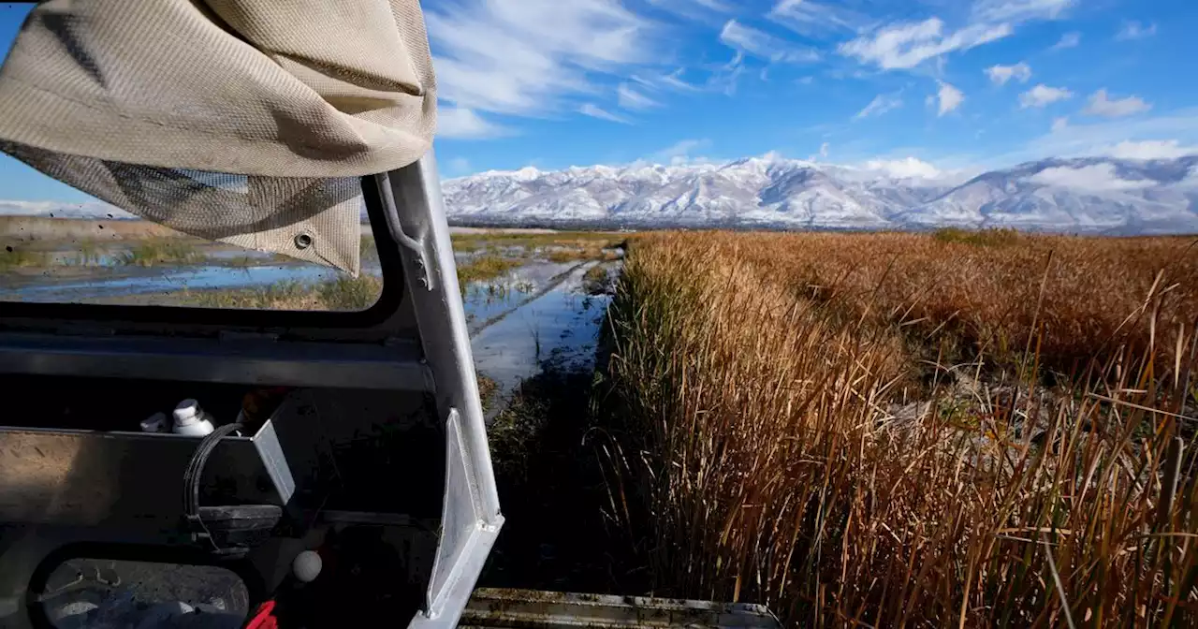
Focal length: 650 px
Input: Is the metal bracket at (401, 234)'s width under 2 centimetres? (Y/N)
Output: N.
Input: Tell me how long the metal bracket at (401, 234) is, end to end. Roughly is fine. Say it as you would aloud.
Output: Seventeen centimetres.
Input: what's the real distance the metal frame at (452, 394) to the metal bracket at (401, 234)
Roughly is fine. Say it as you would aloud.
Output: Twenty-five centimetres.
